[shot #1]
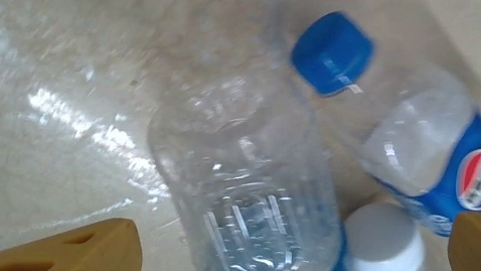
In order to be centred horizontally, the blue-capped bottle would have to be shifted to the left.
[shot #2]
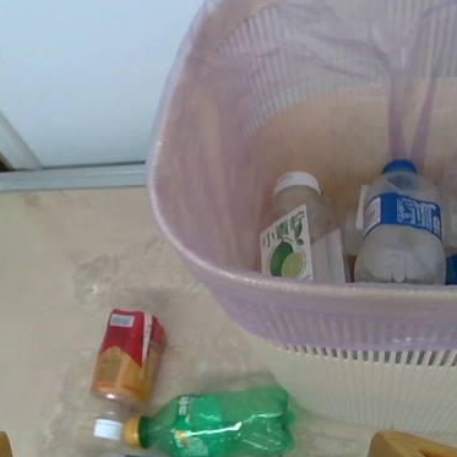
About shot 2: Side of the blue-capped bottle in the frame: right.
